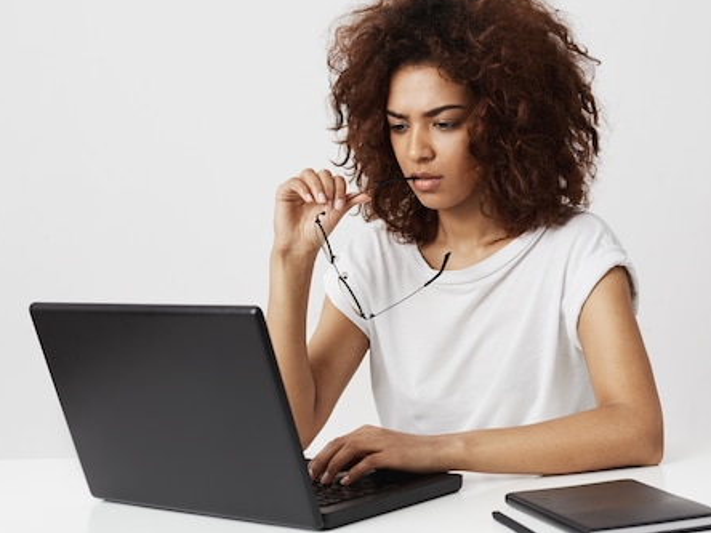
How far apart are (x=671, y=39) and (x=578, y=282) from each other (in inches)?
56.6

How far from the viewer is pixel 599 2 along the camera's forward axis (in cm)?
321

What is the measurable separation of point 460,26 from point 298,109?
1228mm

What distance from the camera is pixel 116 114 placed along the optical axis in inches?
131

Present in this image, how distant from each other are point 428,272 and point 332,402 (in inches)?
11.3

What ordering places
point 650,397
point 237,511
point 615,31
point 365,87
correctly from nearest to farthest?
point 237,511 < point 650,397 < point 365,87 < point 615,31

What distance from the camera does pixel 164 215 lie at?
3326mm

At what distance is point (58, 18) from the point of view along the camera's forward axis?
3341 mm

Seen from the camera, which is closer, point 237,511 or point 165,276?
point 237,511

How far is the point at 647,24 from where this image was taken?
3.20 m

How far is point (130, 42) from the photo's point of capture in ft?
10.9

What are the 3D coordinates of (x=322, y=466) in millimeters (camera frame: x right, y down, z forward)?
(-40, 246, 1535)

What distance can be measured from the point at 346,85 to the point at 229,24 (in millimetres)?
1145

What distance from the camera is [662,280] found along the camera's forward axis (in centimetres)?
320

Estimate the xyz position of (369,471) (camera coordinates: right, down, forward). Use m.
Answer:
(0.02, 0.25, 1.54)

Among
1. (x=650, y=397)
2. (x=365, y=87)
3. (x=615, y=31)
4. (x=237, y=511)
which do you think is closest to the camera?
(x=237, y=511)

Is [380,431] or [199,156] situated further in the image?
[199,156]

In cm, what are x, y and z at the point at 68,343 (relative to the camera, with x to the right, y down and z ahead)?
(-33, 9, 145)

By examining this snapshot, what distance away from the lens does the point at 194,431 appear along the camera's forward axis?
1363mm

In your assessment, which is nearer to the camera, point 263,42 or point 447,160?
point 447,160

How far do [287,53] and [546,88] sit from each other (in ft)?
4.20

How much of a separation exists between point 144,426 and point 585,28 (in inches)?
83.5

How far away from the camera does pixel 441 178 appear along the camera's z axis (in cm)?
206
